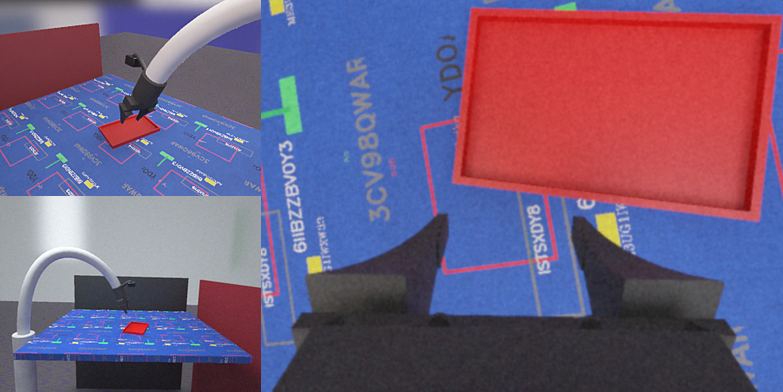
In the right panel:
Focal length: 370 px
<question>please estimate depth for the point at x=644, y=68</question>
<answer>The point at x=644, y=68 sits about 21.2 cm away.</answer>
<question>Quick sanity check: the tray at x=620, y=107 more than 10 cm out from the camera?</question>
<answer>Yes.</answer>
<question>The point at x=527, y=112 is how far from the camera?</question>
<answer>Roughly 22.4 cm.</answer>
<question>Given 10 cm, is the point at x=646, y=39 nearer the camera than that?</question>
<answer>No.</answer>
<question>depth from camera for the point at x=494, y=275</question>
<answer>Its depth is about 23.9 cm.</answer>
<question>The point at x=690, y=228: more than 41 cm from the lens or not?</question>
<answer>No.</answer>
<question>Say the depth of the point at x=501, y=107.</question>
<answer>22.7 cm or so.</answer>
